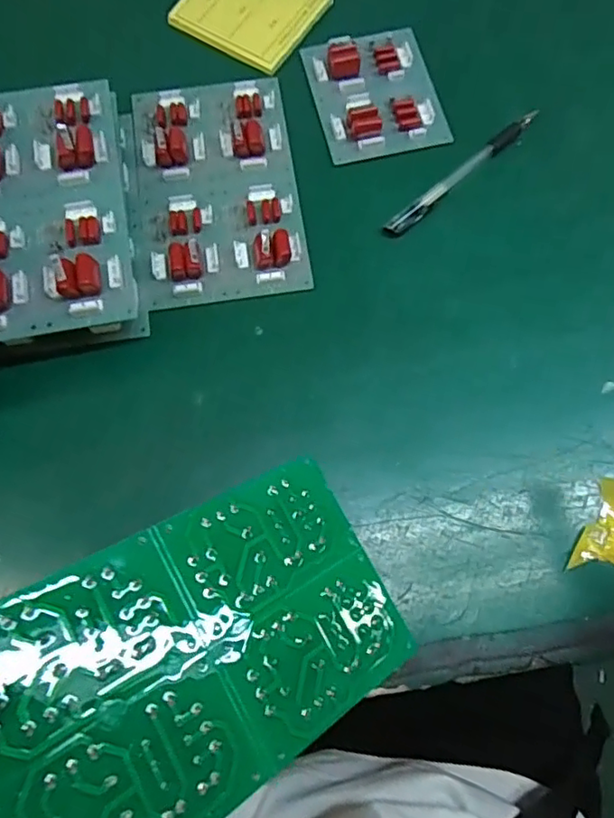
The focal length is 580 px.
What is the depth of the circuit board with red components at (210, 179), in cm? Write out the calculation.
Opposite edges: (198, 86), (228, 301)
Real span ≈ 16.0 cm
Span in the image = √((228 - 198)² + (301 - 86)²) = 217 px
Distance from the camera = focal length · real span / span in the image = 580 · 16.0 / 217 = 42.8 cm
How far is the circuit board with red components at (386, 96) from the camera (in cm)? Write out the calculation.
Opposite edges: (349, 36), (386, 156)
Real span ≈ 9.8 cm
Span in the image = √((386 - 349)² + (156 - 36)²) = 126 px
Distance from the camera = focal length · real span / span in the image = 580 · 9.8 / 126 = 45.1 cm
